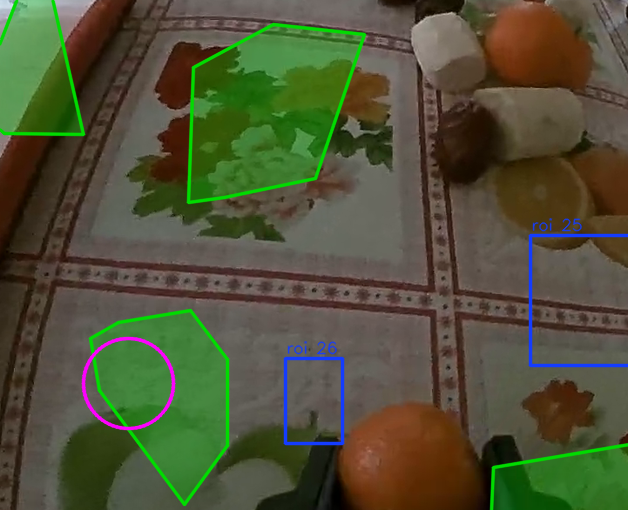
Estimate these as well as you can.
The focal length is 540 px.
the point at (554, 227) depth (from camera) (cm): 17.7
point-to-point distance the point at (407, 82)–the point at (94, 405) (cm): 16.3
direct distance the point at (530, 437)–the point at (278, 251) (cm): 9.2
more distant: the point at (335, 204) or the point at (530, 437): point at (335, 204)
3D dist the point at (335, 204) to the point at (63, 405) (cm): 10.2
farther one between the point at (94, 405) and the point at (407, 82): point at (407, 82)
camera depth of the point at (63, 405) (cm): 12.9
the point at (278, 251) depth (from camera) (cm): 15.9
